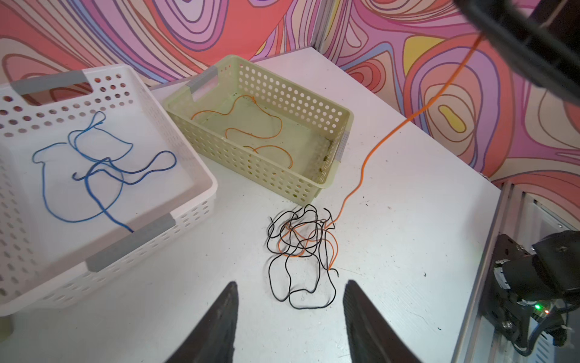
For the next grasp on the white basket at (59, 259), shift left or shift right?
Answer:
left
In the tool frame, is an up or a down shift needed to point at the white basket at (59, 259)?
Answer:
down
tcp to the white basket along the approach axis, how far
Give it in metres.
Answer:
0.127
